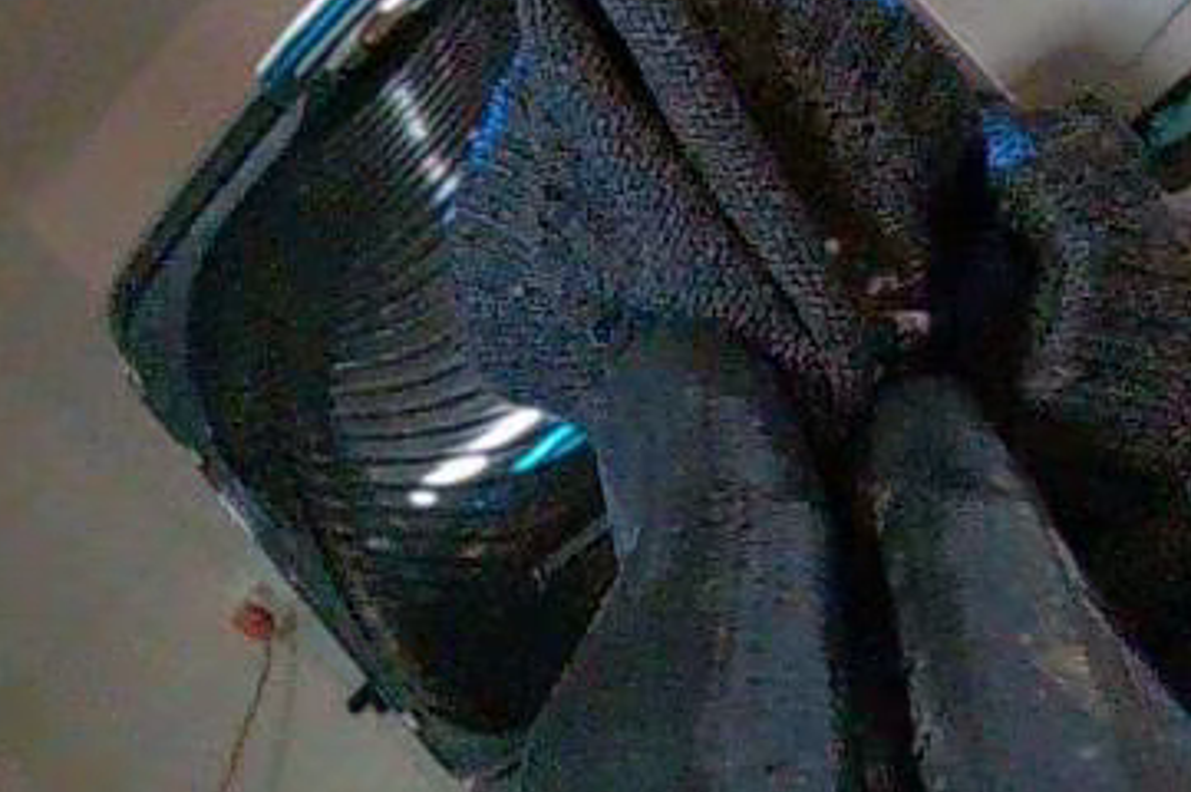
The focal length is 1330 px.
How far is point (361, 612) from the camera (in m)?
0.758
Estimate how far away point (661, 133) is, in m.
0.104
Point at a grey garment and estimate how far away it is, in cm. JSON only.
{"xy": [730, 140], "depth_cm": 9.9}
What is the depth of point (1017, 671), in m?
0.063
